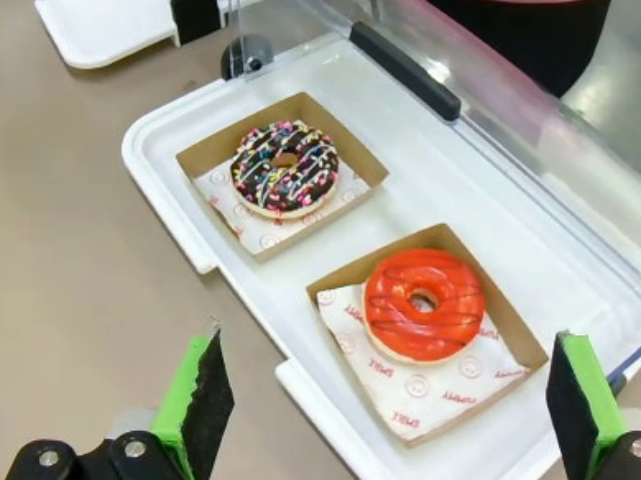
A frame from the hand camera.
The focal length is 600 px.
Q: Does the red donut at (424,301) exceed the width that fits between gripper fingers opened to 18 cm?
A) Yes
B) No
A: B
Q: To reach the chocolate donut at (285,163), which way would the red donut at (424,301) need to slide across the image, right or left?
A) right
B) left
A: B
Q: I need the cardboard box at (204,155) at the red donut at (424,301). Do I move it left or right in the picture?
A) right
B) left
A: A
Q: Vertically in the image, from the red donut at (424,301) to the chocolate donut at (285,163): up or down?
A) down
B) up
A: B
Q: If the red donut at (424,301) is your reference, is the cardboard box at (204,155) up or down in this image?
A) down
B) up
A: B
